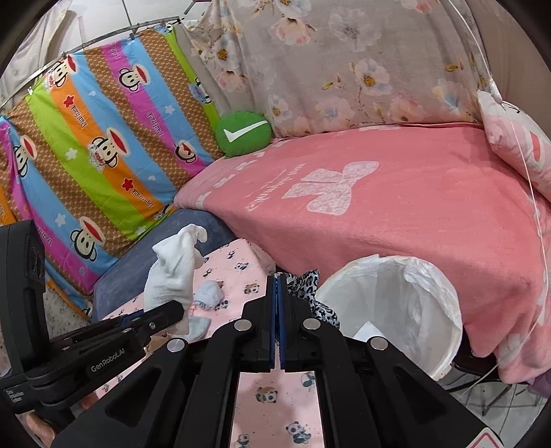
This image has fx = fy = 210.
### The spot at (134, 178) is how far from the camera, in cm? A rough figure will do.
Around 89 cm

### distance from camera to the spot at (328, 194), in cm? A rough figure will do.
Around 53 cm

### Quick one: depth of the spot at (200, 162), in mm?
Around 1179 mm

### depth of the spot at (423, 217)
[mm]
Around 341 mm

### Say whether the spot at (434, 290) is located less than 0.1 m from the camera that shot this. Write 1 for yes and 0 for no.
0

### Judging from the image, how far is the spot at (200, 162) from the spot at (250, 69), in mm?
Around 624 mm

